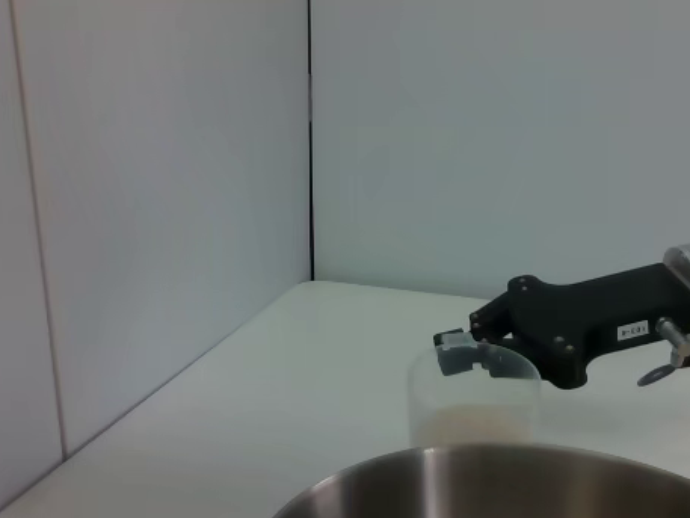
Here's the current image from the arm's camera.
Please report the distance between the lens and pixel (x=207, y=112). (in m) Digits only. 0.713
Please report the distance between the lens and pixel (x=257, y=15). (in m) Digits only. 0.775
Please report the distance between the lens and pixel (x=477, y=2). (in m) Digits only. 0.820
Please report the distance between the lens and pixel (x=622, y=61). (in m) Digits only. 0.792
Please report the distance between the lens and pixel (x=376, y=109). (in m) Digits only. 0.883
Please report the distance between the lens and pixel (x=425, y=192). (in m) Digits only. 0.891
